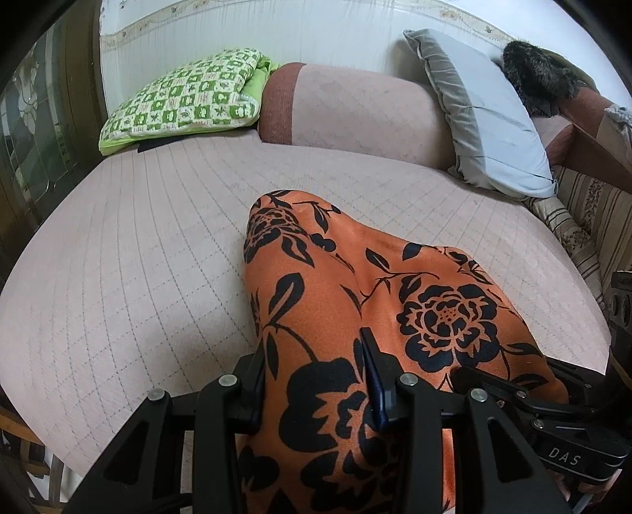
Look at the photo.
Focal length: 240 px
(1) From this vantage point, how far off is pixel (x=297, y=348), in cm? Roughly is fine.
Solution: 8 cm
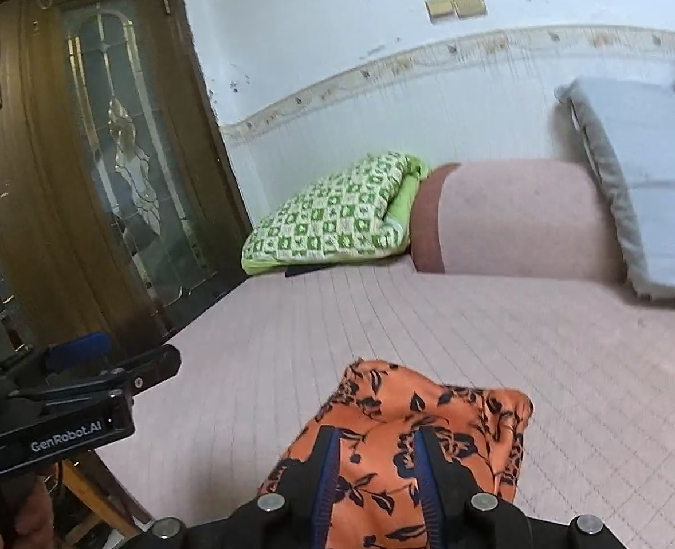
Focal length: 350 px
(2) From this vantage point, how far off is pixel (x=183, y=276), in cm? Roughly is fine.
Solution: 119 cm
